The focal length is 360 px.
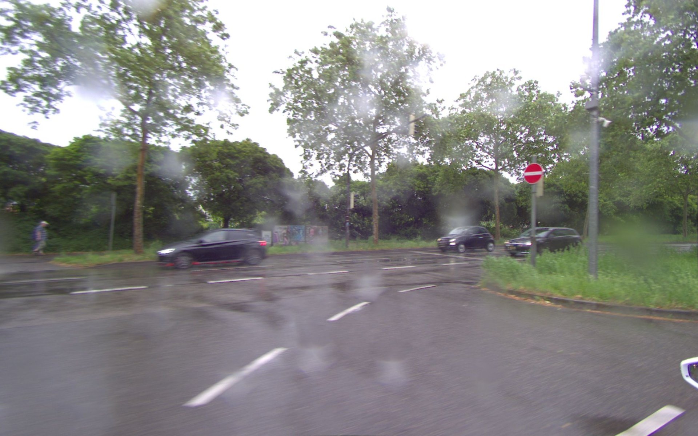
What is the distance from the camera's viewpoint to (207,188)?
850 inches

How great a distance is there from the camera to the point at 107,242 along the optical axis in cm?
1971

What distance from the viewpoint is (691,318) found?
7293mm

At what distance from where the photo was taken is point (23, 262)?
13791 mm

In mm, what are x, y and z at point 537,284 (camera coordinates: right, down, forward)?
(4125, 1359, 7955)

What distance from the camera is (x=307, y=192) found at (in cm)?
3016

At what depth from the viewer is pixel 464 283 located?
31.4 feet

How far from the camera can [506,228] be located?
38612mm

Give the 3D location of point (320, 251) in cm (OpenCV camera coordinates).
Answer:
(-161, 158, 1879)

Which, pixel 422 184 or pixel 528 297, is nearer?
pixel 528 297

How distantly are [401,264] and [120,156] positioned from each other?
1430 centimetres

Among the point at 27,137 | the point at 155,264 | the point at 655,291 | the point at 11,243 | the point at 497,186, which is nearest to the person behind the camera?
the point at 655,291

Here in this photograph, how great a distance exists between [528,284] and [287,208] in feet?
68.9

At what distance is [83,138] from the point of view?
19699 millimetres

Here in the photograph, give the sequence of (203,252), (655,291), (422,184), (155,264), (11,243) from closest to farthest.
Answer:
(655,291) → (203,252) → (155,264) → (11,243) → (422,184)

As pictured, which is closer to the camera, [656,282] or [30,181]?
[656,282]

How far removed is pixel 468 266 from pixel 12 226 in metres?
22.0

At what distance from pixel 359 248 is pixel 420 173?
539 inches

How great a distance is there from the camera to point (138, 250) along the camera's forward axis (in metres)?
15.7

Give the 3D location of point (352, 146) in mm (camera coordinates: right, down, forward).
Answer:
(28, -4410, 22150)

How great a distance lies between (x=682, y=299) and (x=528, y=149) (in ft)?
68.3

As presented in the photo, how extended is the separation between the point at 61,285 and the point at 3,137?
798cm

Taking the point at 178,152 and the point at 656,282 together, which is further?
the point at 178,152
